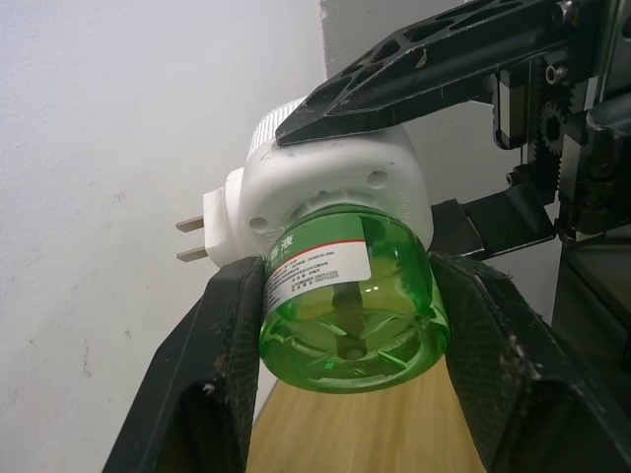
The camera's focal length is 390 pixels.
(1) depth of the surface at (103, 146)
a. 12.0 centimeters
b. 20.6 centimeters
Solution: b
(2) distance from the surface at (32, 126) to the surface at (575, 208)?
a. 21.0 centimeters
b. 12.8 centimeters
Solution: a
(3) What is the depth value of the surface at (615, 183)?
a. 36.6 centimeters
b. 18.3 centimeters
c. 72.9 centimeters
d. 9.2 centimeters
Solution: d
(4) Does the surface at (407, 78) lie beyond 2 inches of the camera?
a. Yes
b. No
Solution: a
